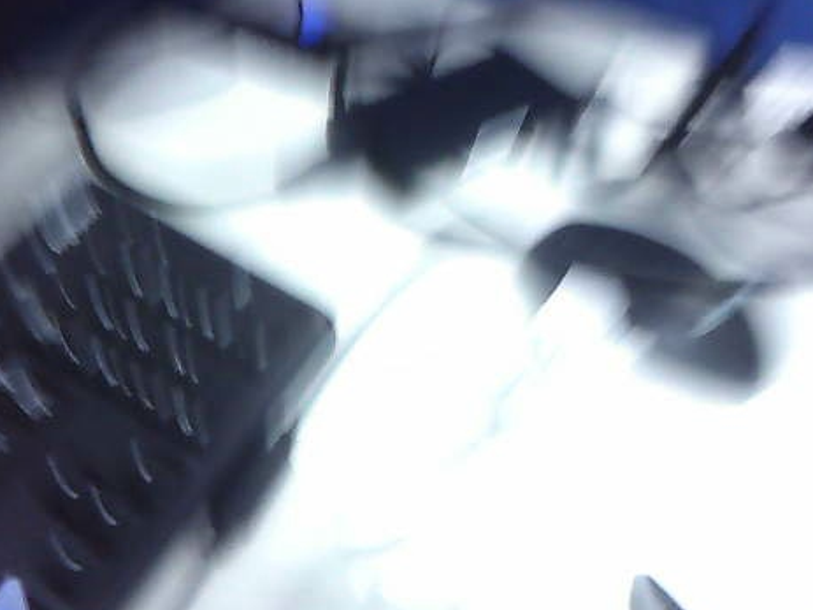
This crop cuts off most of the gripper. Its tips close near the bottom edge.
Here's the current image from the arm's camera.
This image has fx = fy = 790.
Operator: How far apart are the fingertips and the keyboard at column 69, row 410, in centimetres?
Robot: 21.3 cm
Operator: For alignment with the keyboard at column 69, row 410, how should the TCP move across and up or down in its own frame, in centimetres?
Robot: left 10.7 cm, down 10.2 cm
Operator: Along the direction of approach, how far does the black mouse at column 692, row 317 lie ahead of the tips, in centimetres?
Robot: 21.2 cm
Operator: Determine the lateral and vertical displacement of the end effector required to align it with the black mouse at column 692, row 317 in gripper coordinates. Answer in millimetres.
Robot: right 128 mm, down 99 mm
